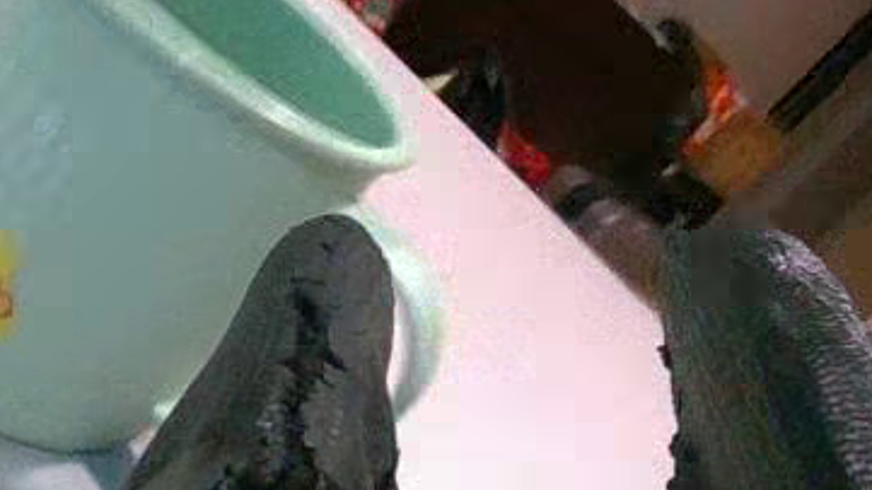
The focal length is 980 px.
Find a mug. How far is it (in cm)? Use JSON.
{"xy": [100, 172], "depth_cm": 14.2}
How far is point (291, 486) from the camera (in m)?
0.062
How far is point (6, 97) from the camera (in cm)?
14.2
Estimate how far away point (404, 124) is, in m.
0.191
